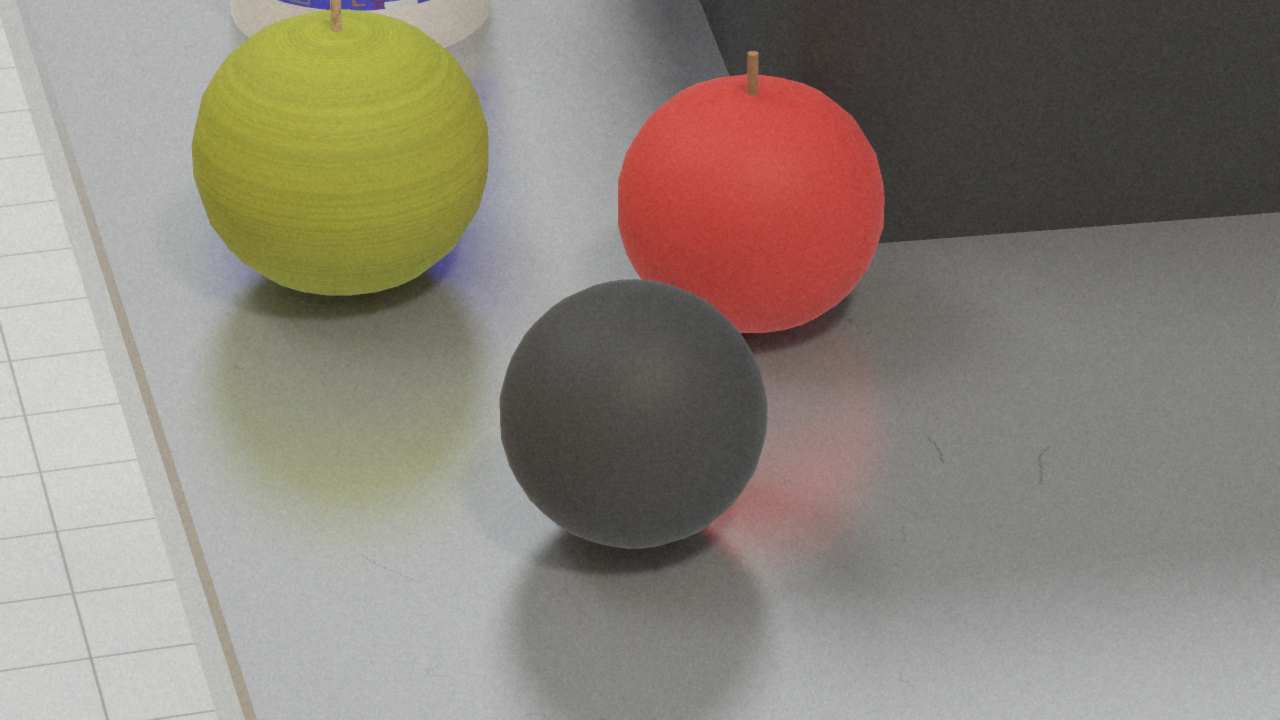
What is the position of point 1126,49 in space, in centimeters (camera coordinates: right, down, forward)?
(11.5, -7.3, 103.8)

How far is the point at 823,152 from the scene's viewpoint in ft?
3.24

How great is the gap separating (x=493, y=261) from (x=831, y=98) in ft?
0.29

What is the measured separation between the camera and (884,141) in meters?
1.04

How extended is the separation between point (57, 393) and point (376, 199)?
132.3 cm

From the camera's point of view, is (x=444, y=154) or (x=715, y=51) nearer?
(x=444, y=154)

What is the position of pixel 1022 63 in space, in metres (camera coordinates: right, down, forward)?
(0.090, -0.070, 1.036)

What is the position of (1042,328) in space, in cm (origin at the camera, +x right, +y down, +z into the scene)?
(9.3, -0.7, 101.9)

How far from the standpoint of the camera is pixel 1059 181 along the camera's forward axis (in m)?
1.05

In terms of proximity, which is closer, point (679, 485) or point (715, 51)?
point (679, 485)

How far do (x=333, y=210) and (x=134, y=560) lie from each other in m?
1.18

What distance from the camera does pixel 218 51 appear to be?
1.14 meters

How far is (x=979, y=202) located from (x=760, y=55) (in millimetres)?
70

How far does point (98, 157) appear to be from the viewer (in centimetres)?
109.1

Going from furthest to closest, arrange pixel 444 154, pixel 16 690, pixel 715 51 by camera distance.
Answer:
pixel 16 690 → pixel 715 51 → pixel 444 154

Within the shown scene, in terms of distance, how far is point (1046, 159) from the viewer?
1.05m

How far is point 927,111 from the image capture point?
103.8 centimetres

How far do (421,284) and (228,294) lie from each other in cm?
4.5

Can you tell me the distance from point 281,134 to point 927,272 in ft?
0.52

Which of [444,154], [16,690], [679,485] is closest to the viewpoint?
[679,485]

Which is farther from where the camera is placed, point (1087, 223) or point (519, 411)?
point (1087, 223)

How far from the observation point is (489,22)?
45.55 inches

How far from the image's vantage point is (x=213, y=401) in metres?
0.99
